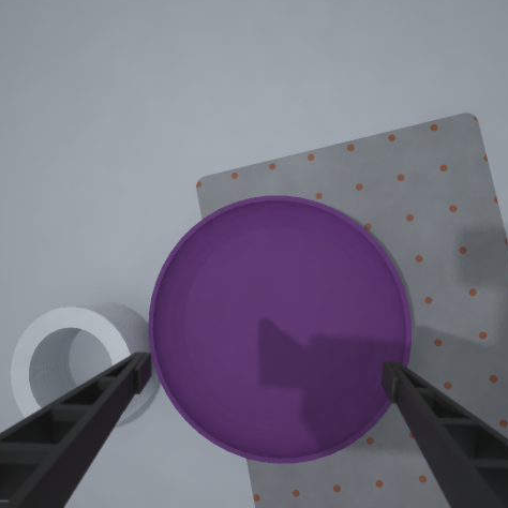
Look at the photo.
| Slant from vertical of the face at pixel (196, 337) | 90° |
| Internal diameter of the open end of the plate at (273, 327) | 8.1 in |
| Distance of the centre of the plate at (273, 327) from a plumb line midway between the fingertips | 0.7 in |
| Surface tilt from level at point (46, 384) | 90° |
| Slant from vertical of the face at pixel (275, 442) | 51° |
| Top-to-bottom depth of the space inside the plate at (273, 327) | 0.8 in |
